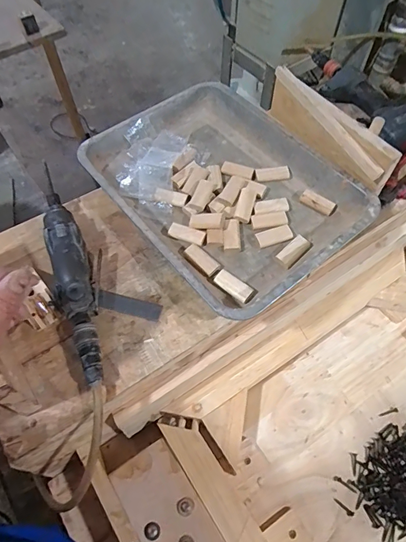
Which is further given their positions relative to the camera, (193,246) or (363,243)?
(363,243)

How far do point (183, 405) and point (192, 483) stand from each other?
99 mm

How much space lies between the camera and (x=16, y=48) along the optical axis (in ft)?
3.780

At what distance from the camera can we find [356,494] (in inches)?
20.93

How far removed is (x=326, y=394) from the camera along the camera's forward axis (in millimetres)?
606

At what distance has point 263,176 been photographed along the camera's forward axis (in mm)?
625

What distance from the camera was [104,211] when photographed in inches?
23.56

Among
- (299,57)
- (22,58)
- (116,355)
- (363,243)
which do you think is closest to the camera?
(116,355)

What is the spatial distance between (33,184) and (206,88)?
57.1 centimetres

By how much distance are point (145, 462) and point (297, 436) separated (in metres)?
0.222

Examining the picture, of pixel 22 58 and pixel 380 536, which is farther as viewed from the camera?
pixel 22 58

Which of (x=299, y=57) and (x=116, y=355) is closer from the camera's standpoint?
(x=116, y=355)

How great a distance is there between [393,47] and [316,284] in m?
0.778

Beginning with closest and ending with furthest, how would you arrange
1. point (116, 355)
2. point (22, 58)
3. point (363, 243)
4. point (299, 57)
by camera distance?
point (116, 355)
point (363, 243)
point (299, 57)
point (22, 58)

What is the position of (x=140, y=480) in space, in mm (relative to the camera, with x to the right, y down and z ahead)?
(-81, 270, 503)

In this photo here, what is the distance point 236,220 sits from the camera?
0.572 m

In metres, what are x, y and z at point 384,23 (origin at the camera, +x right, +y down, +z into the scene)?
(0.439, -0.597, 0.941)

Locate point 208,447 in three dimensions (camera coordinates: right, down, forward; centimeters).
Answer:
(0.7, 24.1, 53.2)

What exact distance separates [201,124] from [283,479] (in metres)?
0.588

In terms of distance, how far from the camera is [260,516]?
0.517 m

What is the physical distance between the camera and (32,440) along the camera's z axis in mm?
424

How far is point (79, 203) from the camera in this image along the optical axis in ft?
1.962

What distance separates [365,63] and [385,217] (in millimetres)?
650
